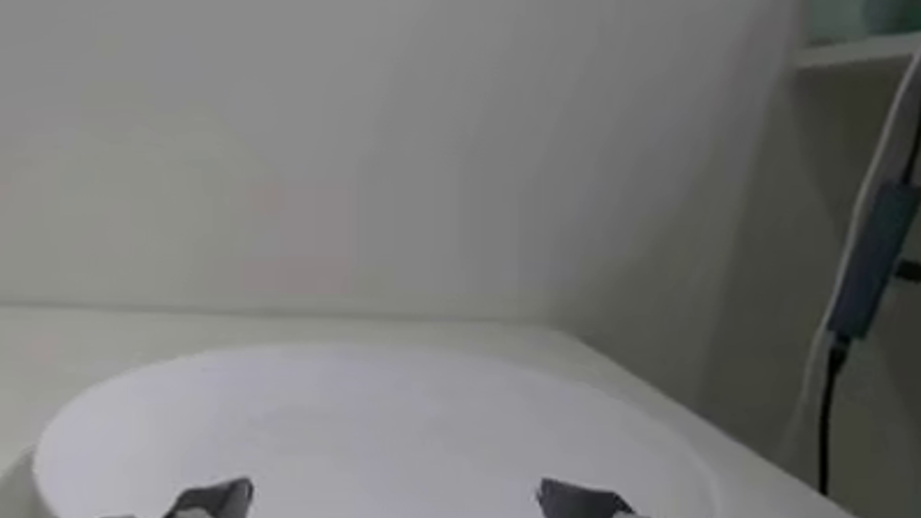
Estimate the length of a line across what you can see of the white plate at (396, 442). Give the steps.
Actual span ≈ 30.6 cm
Edges: (38, 449), (700, 460)
Apparent span = sqrt((700 - 38)^2 + (460 - 449)^2) = 662 px
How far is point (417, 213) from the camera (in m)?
0.715
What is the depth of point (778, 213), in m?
0.778
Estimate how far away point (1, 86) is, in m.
0.634
